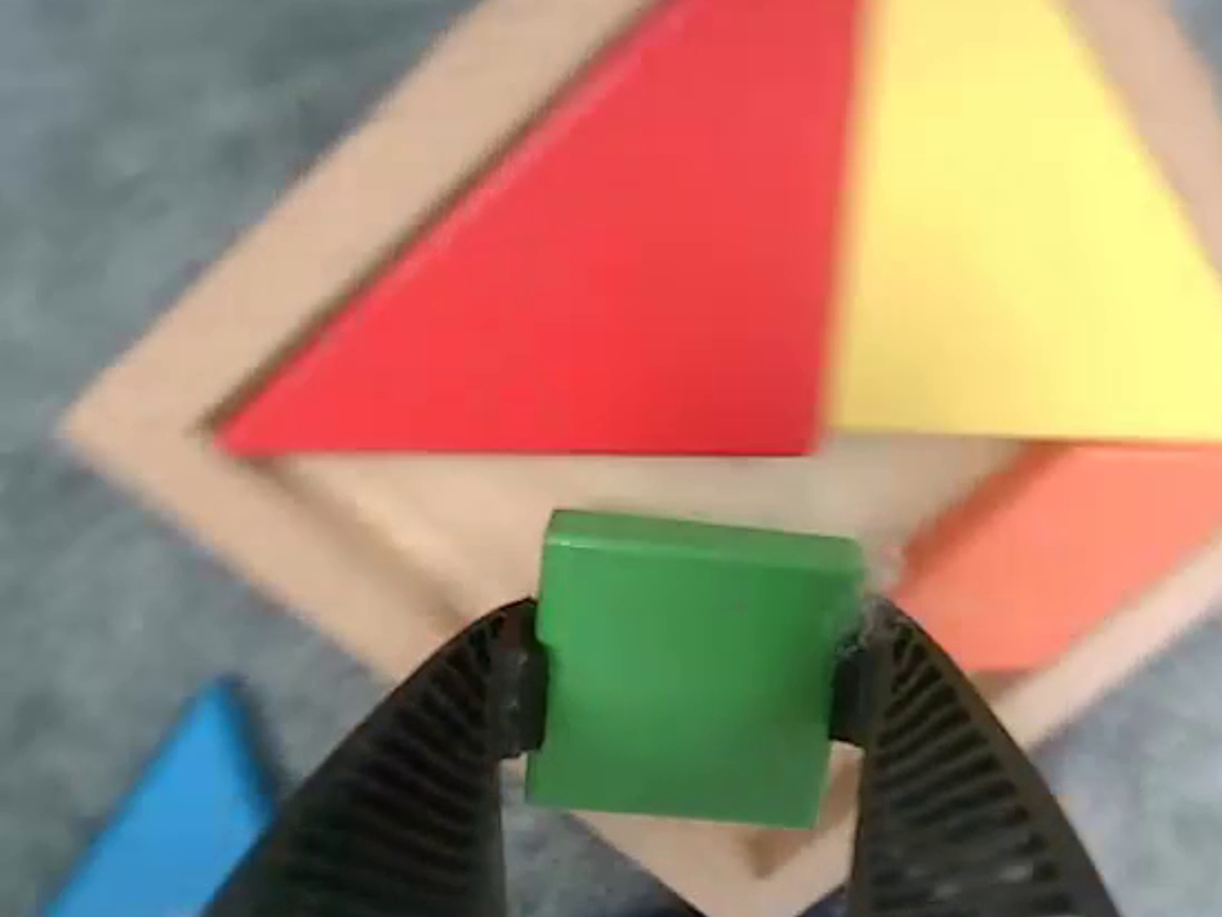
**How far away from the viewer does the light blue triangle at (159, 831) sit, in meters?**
I'd say 0.14m.

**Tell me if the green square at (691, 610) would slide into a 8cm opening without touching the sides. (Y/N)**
Y.

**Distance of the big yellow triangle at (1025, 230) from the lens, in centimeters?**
I'd estimate 13cm.

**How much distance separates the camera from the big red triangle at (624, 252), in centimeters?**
12cm.

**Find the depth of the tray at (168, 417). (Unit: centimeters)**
11cm, roughly.

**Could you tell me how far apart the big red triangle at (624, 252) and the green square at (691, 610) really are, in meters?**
I get 0.04m.

